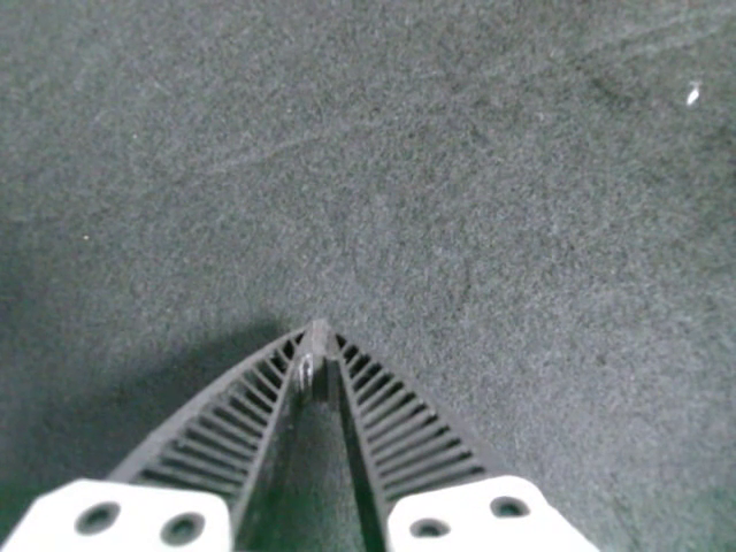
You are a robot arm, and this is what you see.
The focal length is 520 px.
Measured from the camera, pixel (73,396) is 13.9 centimetres away.
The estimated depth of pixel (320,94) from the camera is 16.0 centimetres.
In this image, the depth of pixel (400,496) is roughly 7.9 centimetres.
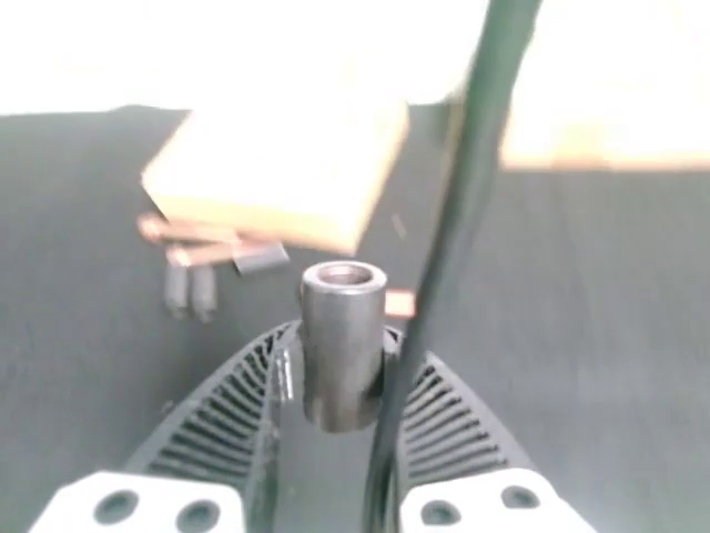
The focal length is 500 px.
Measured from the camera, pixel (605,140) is 40.0 centimetres away.
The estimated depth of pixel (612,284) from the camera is 32.5 centimetres.
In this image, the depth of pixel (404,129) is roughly 46.3 centimetres.
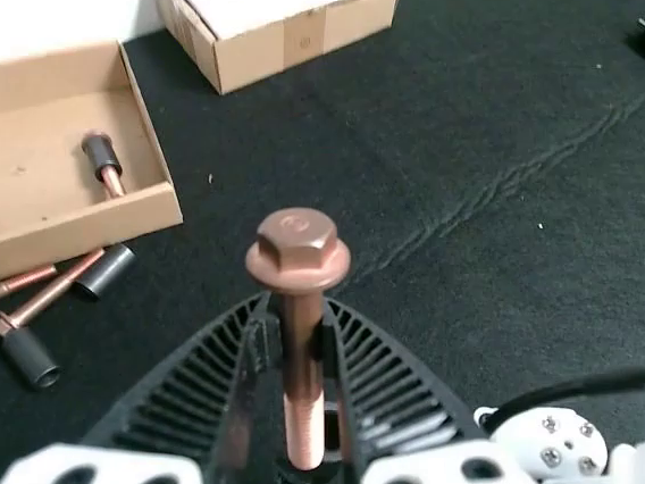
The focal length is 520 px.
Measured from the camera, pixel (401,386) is 9.5 centimetres away.
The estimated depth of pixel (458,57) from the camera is 44.0 centimetres.
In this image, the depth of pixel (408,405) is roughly 9.2 centimetres.
